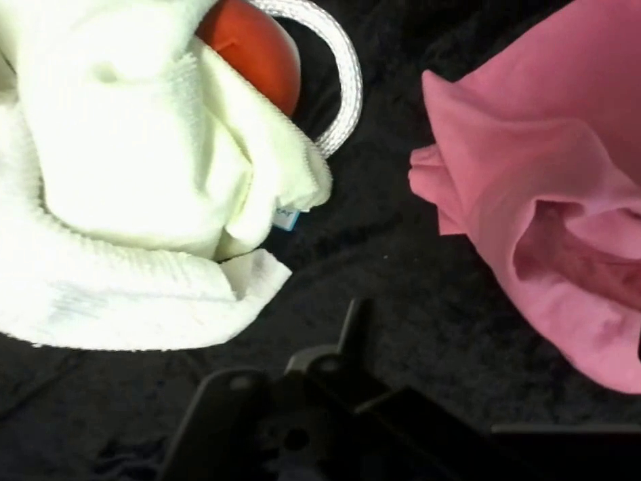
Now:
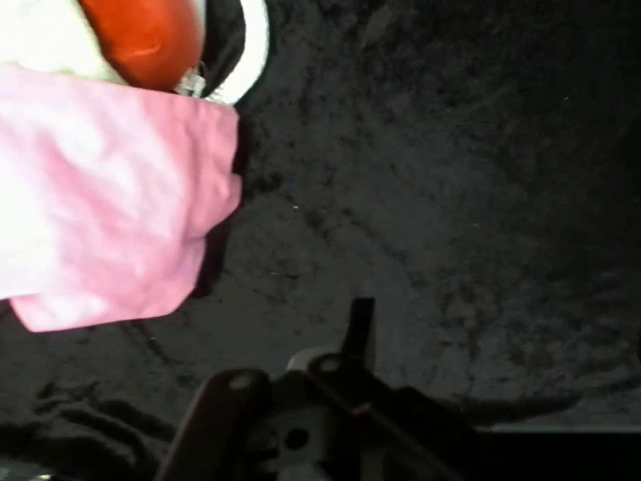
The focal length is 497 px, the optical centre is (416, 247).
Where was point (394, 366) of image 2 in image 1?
[476, 408]
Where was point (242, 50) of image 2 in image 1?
[334, 105]
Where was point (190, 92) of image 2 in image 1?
hidden
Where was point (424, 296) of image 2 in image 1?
[509, 340]
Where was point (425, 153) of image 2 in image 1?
hidden
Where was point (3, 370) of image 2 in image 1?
[61, 429]
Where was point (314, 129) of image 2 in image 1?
[403, 183]
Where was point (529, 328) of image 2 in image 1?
hidden
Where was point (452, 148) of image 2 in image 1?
hidden
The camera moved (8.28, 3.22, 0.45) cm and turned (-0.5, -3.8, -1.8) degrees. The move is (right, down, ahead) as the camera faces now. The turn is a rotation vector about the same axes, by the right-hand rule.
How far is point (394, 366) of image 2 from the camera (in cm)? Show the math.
Same point in image 1: (476, 408)
Lens distortion: small
Without the rotation = (476, 408) rotated by (0.5, 3.8, 1.8) degrees = (504, 407)
Disparity in x = 504 - 394 = 110 px
Pixels from centre = 504 - 416 = 88 px
Depth = (focal length * move right - pixels from centre * move ahead) / disparity = (497 * 8.28 - 88 * 0.45) / 110 = (4115.16 - 39.6) / 110 = 4075.56 / 110 = 37.1 cm
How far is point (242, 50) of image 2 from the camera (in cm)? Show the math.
Same point in image 1: (334, 105)
Lens distortion: small
Without the rotation = (334, 105) rotated by (0.5, 3.8, 1.8) degrees = (372, 100)
Disparity in x = 372 - 242 = 130 px
Pixels from centre = 372 - 416 = -44 px
Depth = (focal length * move right - pixels from centre * move ahead) / disparity = (497 * 8.28 - (-44) * 0.45) / 130 = (4115.16 - (-19.8)) / 130 = 4134.96 / 130 = 31.8 cm
